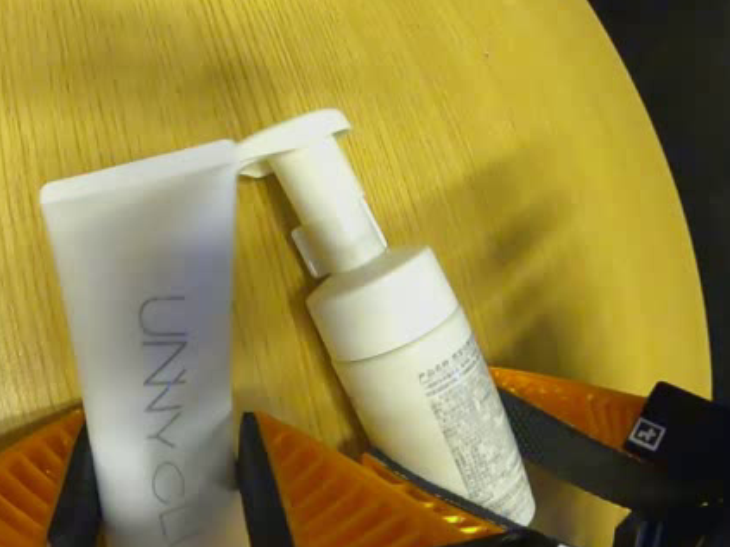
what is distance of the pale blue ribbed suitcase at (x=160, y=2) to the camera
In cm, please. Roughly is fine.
not visible
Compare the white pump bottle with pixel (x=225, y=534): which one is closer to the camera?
pixel (x=225, y=534)
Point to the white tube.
(x=154, y=397)
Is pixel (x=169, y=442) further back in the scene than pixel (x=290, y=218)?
no
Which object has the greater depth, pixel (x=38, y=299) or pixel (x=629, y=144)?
pixel (x=629, y=144)
